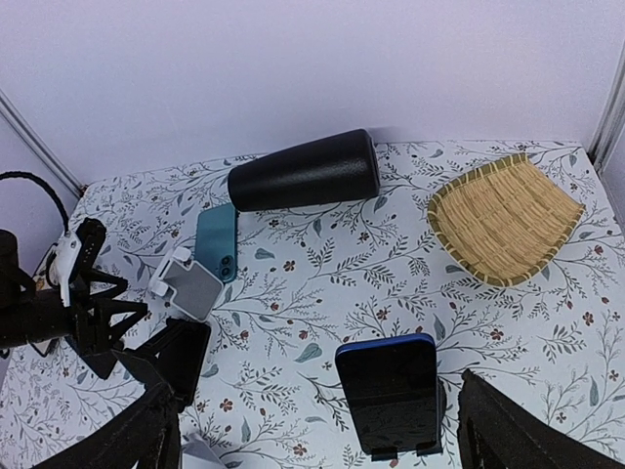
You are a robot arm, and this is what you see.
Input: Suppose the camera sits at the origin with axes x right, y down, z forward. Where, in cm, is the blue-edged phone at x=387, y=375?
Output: (5.2, 10.2, 21.9)
